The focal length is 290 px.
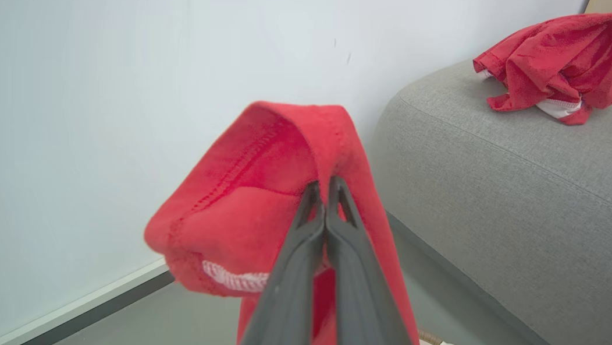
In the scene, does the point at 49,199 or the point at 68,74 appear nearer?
the point at 68,74

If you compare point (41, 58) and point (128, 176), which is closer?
point (41, 58)

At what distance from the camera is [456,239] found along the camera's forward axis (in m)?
0.417

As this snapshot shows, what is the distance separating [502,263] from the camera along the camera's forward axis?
0.364m

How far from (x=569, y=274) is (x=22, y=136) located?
0.670m

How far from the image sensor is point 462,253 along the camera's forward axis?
0.417 m

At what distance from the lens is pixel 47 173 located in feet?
1.207

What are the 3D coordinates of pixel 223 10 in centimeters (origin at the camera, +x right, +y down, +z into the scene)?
(-11.3, -22.4, 39.0)

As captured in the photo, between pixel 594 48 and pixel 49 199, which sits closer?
pixel 594 48

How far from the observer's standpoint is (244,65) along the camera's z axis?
0.442 meters

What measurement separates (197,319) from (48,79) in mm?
421

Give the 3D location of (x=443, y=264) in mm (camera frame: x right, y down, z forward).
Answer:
(243, 163, 476)

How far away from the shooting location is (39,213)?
383mm

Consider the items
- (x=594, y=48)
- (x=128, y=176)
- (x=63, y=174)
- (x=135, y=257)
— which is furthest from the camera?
(x=135, y=257)

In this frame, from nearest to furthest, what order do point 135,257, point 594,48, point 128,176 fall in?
point 594,48 → point 128,176 → point 135,257

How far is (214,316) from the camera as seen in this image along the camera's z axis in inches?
19.79

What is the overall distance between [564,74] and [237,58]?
44.6cm

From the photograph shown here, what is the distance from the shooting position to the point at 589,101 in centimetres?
31.9

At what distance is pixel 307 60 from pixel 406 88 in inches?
7.22

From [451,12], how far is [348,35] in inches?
12.41

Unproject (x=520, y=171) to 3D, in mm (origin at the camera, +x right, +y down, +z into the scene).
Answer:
(269, -1, 329)

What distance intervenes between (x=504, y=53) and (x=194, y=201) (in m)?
0.437

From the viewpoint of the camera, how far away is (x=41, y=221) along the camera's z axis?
389mm
